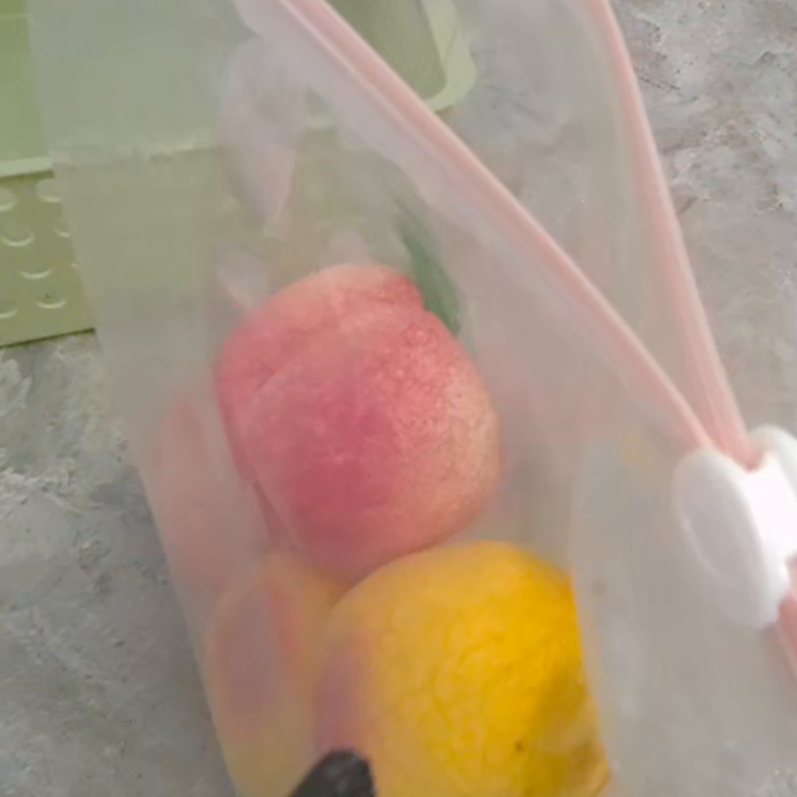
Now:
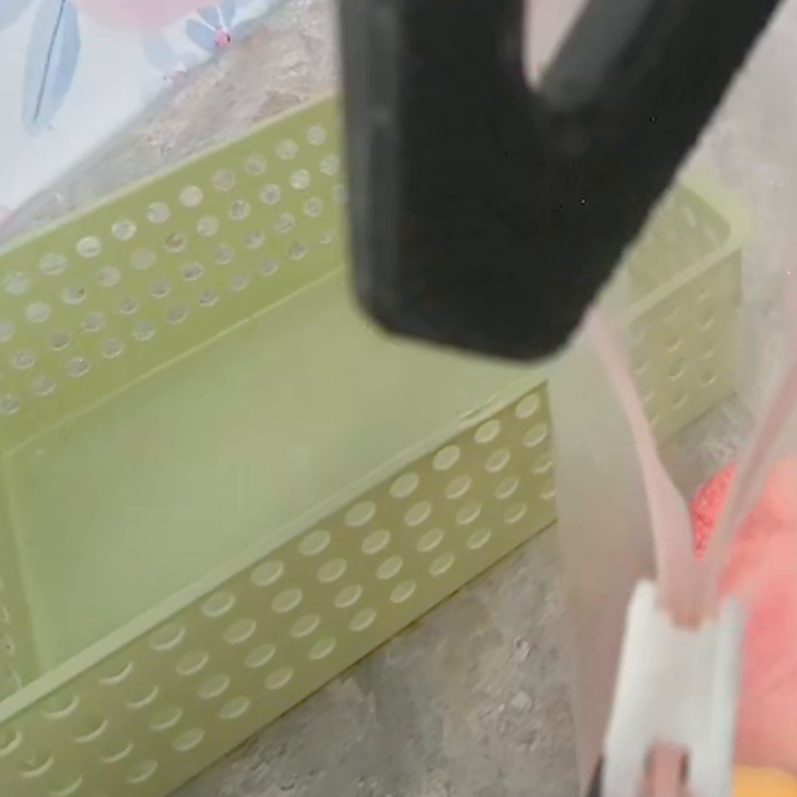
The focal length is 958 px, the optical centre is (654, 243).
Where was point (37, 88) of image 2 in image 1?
out of view
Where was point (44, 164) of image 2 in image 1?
out of view
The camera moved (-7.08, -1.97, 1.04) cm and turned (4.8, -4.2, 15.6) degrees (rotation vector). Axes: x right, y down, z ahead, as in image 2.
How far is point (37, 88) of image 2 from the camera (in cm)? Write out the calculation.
Same point in image 1: out of view, so can't triangulate
Depth by eye ≈ 58.1 cm
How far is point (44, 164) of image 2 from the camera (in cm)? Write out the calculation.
Same point in image 1: out of view, so can't triangulate
Depth by eye ≈ 59.1 cm
